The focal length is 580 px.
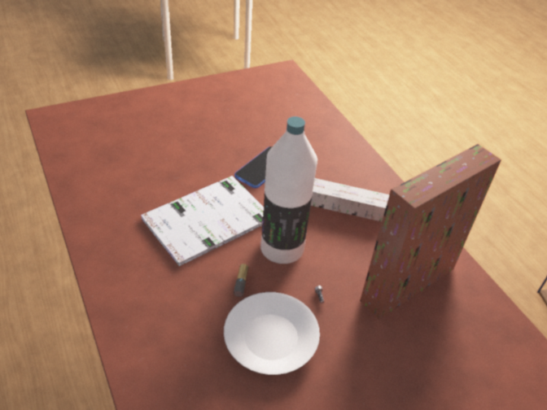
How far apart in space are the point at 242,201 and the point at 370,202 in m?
0.273

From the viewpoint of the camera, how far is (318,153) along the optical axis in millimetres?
1389

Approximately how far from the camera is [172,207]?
1.214m

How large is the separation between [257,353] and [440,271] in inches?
15.39

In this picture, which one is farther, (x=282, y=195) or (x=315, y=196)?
(x=315, y=196)

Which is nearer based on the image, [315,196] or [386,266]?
[386,266]

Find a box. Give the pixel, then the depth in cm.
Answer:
(348, 199), 121.8 cm

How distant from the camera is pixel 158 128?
1.419 m

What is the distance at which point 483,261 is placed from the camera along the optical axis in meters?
2.136

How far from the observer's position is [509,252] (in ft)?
7.139

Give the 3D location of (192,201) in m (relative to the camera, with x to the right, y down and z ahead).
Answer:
(-0.171, -0.008, 1.230)

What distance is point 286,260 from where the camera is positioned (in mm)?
1131

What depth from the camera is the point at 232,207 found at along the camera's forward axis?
1225mm

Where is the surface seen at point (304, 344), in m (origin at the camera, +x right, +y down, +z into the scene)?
(0.054, 0.241, 0.996)

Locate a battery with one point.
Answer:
(241, 280)

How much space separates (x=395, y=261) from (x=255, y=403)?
1.053 feet

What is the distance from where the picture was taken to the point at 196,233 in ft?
3.826

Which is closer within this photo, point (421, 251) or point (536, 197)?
point (421, 251)

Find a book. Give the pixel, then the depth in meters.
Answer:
[204, 220], 1.193 meters

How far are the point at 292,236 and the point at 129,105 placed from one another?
0.644 m
